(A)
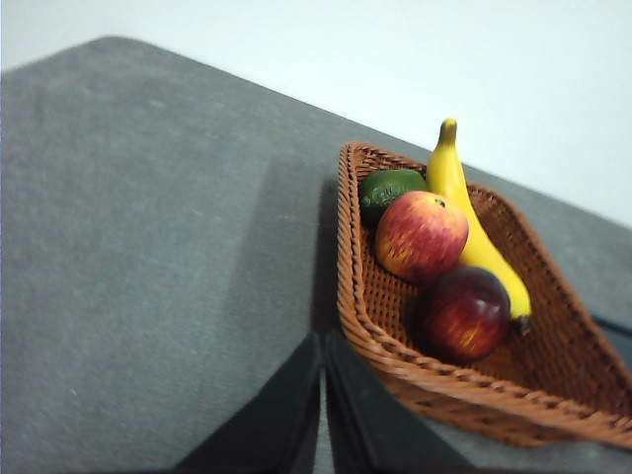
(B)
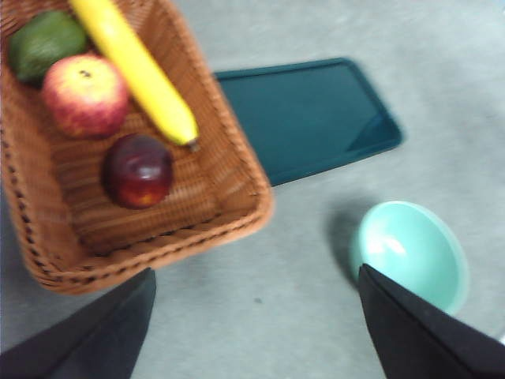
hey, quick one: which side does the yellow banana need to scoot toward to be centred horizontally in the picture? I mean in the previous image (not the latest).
Left

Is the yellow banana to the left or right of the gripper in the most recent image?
Left

